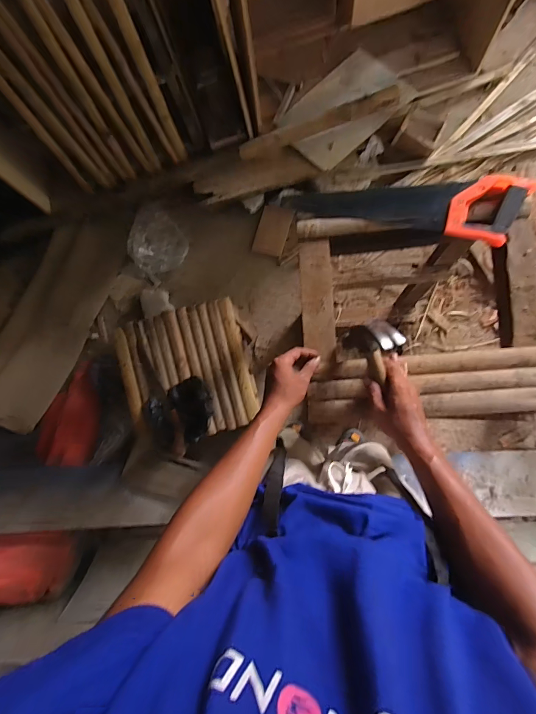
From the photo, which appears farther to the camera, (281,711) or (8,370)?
(8,370)

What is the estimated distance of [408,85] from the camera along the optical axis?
1384mm

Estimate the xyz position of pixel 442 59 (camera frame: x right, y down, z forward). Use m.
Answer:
(0.659, -1.126, 1.367)

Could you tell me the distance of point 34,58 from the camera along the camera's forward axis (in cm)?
101.0

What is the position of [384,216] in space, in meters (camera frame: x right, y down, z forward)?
(0.219, -0.264, 0.681)

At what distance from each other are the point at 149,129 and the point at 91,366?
3.019 feet

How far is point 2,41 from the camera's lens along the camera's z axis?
37.44 inches

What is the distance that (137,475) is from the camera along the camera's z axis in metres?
1.391

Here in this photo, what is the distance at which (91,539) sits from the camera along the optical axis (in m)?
1.310

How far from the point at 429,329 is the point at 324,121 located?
85.8 centimetres

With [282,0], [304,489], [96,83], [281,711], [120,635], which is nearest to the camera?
[281,711]

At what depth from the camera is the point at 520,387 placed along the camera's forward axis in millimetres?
609

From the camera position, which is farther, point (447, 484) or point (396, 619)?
point (447, 484)

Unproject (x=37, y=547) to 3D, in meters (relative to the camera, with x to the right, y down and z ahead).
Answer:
(-0.805, 0.664, 1.263)

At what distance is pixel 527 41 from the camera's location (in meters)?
1.445

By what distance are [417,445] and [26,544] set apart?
1396mm

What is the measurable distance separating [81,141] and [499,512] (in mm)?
1965

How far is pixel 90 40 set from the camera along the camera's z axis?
100.6 cm

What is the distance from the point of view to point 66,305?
152.2 centimetres

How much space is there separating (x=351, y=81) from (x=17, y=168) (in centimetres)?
133.8

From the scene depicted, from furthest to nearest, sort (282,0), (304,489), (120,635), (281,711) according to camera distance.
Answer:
(282,0) > (304,489) > (120,635) > (281,711)

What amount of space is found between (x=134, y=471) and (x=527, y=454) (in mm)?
1435

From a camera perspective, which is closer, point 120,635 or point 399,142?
point 120,635
